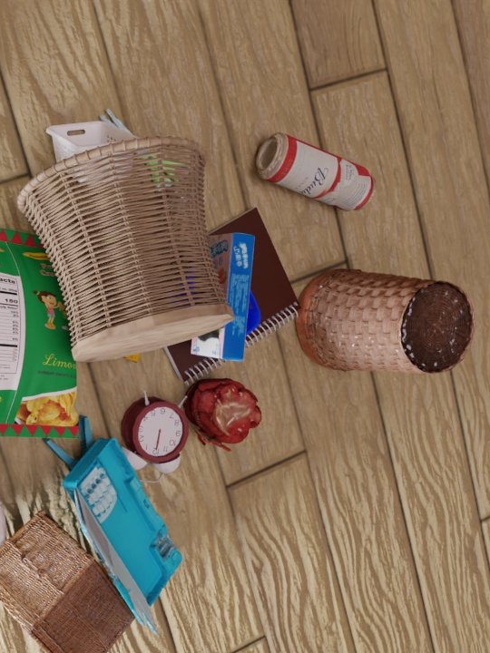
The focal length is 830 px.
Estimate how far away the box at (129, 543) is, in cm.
106.4
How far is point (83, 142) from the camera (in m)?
0.994
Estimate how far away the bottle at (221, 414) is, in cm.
112.3
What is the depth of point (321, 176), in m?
1.132
